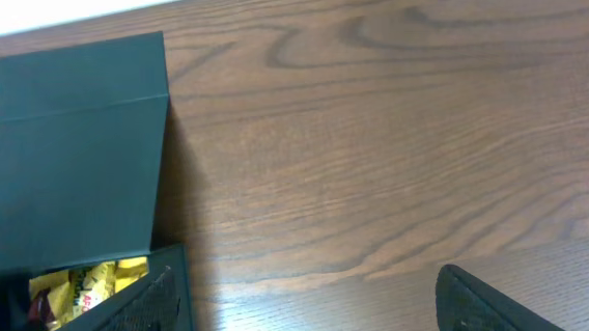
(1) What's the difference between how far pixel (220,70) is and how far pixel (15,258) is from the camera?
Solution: 0.091 m
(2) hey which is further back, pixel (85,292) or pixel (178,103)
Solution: Pixel (178,103)
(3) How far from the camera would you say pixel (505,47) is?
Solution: 0.373 m
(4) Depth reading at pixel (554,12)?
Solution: 0.374 m
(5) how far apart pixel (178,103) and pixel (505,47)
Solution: 0.374 m
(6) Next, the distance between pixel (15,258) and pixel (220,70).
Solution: 0.263 m
